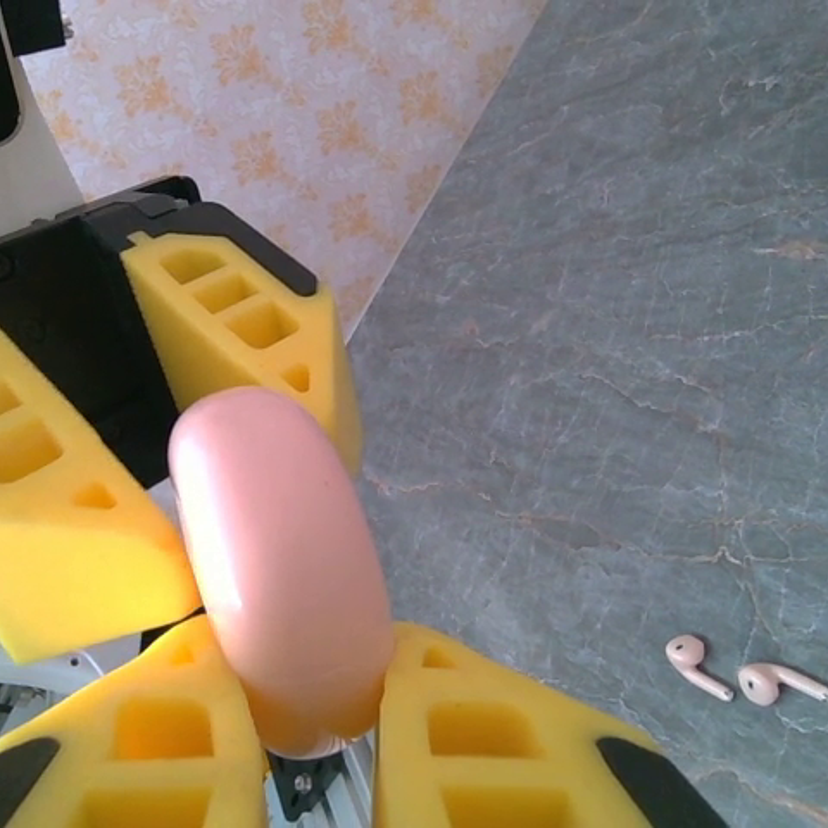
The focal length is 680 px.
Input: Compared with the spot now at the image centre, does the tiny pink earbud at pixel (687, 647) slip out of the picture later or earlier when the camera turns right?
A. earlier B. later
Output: B.
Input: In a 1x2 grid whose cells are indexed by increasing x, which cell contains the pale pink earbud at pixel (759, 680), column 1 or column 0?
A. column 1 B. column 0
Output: A.
